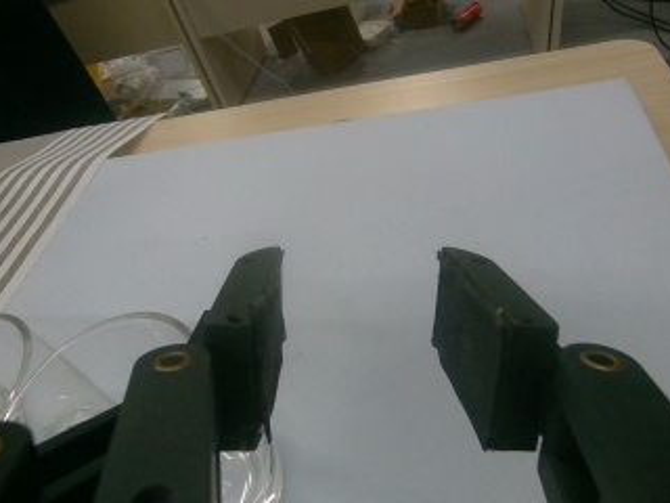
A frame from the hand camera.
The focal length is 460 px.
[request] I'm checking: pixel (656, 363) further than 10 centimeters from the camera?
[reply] Yep
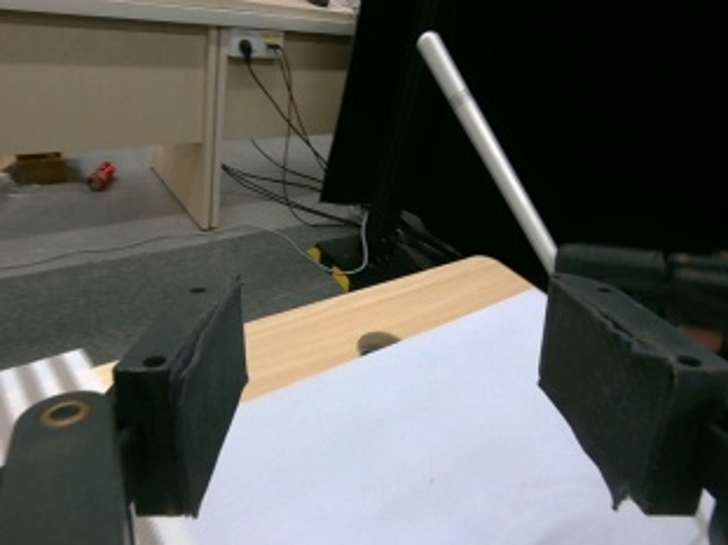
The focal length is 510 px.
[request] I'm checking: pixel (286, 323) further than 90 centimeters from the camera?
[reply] Nope
